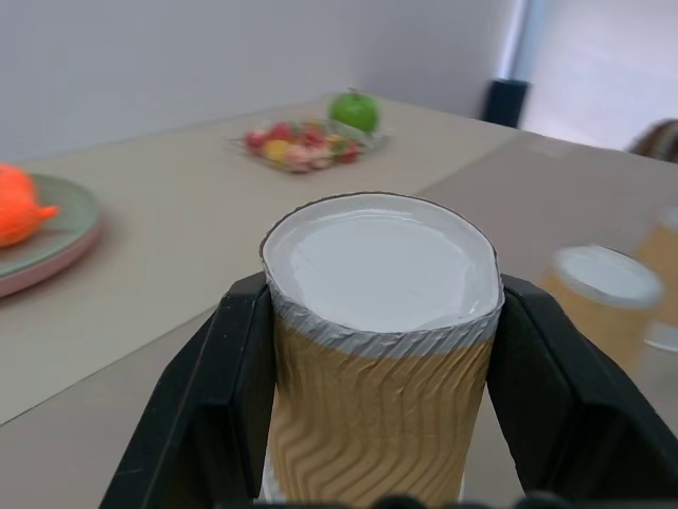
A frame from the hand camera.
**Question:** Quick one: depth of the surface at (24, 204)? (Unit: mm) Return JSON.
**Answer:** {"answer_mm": 324}

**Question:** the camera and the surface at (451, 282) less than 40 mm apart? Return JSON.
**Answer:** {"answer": false}

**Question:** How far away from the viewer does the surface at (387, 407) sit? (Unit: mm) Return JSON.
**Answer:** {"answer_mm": 74}

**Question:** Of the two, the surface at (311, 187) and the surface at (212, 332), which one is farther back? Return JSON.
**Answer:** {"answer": "surface at (311, 187)"}

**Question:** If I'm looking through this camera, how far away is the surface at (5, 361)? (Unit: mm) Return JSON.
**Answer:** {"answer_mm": 246}

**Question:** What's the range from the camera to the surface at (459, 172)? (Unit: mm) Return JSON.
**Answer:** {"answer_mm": 575}

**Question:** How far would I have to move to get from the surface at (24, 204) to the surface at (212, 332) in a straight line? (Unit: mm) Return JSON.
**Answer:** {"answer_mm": 344}

